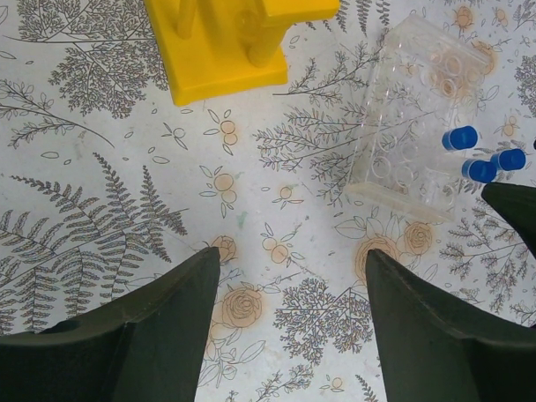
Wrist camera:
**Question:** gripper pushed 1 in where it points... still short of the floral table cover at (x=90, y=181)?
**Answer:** yes

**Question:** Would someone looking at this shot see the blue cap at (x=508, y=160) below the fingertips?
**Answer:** no

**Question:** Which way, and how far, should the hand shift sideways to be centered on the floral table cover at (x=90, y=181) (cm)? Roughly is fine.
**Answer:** left 12 cm

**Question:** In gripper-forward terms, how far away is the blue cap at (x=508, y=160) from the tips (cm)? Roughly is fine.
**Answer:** 8 cm

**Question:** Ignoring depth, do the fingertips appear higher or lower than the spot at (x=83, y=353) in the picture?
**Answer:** higher

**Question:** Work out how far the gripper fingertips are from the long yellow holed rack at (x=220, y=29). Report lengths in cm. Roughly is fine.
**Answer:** 17 cm

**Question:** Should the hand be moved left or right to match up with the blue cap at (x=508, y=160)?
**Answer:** right

